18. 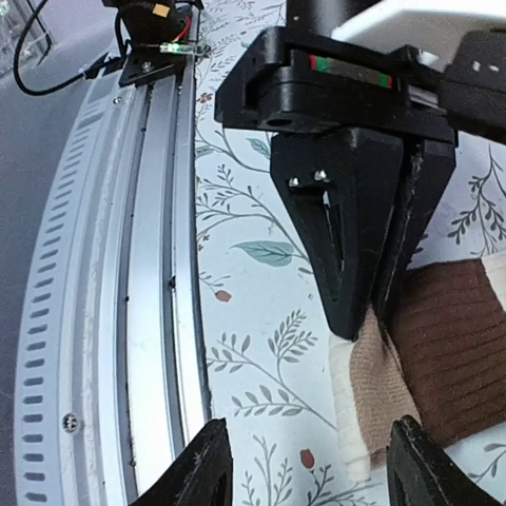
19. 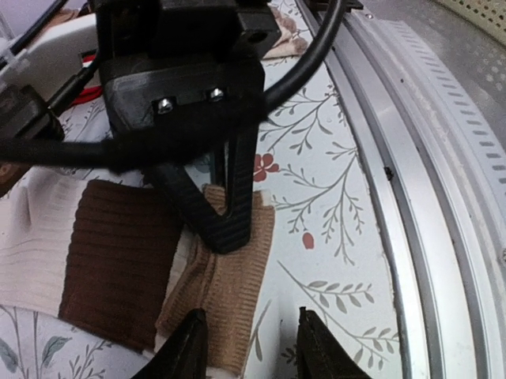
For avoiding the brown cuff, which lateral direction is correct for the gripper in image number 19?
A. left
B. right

B

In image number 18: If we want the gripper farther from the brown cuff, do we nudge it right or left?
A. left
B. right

A

